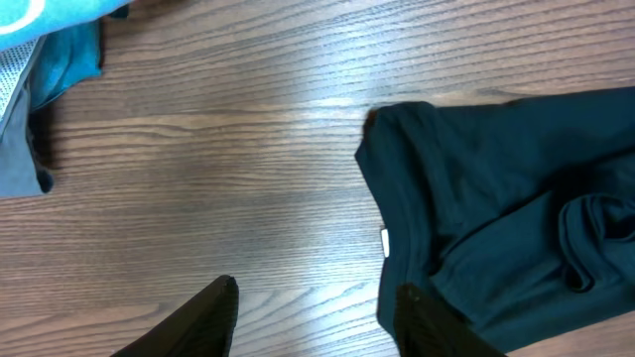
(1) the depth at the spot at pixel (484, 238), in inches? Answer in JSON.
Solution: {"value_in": 11.1}
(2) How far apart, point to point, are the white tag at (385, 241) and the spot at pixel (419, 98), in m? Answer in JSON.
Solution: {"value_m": 0.125}
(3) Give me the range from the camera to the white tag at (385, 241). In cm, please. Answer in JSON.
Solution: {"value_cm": 28.7}
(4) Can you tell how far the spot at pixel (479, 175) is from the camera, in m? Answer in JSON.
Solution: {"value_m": 0.271}
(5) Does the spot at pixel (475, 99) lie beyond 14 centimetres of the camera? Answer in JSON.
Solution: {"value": true}
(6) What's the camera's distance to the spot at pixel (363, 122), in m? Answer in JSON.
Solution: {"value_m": 0.259}
